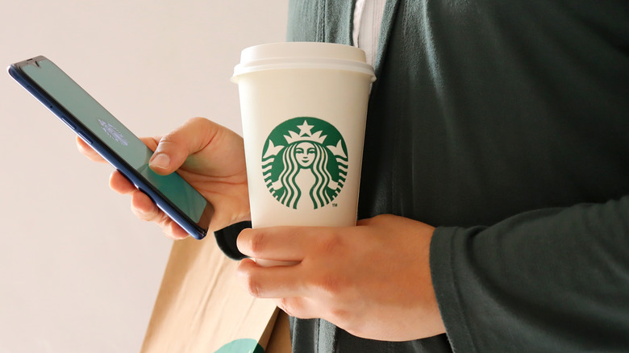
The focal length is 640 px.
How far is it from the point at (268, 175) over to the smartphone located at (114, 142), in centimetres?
Approximately 10.9 centimetres.
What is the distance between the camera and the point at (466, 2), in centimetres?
Approximately 39.4 centimetres.
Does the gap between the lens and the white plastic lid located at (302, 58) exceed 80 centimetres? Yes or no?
No.
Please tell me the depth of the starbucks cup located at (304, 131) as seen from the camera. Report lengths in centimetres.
Approximately 40.1 centimetres.
